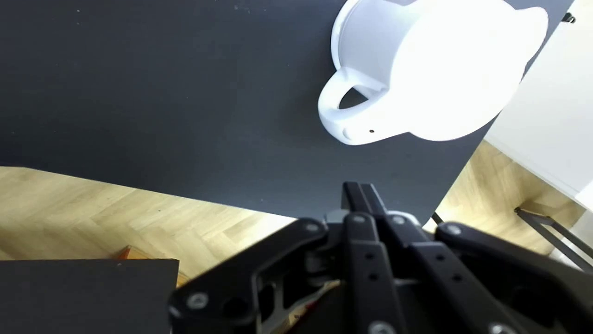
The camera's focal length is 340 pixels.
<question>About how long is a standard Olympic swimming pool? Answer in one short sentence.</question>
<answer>An Olympic swimming pool is 50 metres long.</answer>
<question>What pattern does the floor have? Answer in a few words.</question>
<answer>A wood herringbone pattern</answer>
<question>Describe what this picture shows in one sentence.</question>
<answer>A black gripper is seen from above near a dark table with a white, handled container lying on it, and a light wooden floor is visible below.</answer>
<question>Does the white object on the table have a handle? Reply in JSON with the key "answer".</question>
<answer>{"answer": "yes"}</answer>
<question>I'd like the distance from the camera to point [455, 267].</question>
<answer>around 9.4 centimetres</answer>
